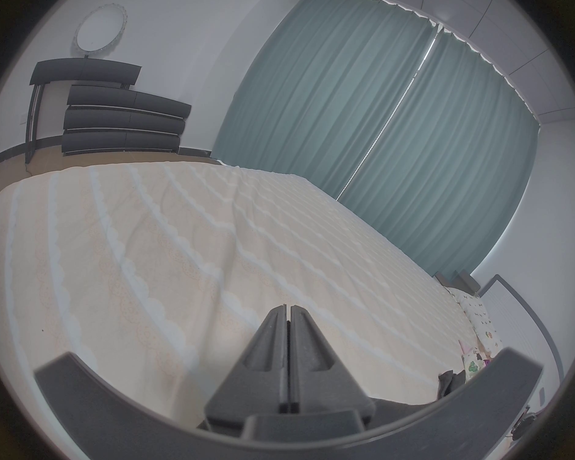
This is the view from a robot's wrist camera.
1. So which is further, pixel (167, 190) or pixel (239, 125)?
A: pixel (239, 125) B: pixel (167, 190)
A
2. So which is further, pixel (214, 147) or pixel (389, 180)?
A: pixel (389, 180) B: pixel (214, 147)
B
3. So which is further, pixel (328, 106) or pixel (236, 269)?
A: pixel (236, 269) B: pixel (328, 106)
B
